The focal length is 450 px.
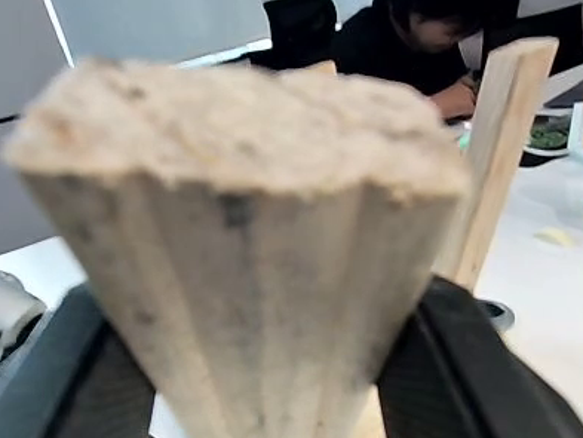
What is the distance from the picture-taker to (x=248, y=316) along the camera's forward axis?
0.06m

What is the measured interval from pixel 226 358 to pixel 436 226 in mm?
36

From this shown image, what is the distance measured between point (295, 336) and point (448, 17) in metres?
1.13

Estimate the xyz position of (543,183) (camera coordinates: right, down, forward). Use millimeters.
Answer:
(360, -49, 691)

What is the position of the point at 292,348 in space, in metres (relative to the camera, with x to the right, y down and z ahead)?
(0.000, 0.020, 0.068)

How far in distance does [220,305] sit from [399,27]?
118.3 centimetres

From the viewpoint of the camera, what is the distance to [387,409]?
3.26 inches

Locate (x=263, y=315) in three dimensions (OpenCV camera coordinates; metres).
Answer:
(-0.004, 0.013, 0.061)

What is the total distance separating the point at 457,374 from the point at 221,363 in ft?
0.11

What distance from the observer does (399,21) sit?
44.08 inches

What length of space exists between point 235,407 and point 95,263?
0.04 m

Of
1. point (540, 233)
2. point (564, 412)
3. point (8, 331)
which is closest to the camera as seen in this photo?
point (564, 412)

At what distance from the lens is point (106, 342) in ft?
0.20

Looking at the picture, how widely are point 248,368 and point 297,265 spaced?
0.02 m

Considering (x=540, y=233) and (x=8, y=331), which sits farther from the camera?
(x=540, y=233)

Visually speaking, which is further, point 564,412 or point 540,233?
point 540,233

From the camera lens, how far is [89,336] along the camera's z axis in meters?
0.06

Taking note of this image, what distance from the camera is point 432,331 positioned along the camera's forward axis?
0.07 metres

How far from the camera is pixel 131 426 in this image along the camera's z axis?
71 mm

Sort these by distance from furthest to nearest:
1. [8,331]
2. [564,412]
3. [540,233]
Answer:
[540,233] → [8,331] → [564,412]

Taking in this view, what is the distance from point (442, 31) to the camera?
3.512 ft

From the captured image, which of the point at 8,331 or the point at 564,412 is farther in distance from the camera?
the point at 8,331

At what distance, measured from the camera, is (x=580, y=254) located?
49.5 centimetres
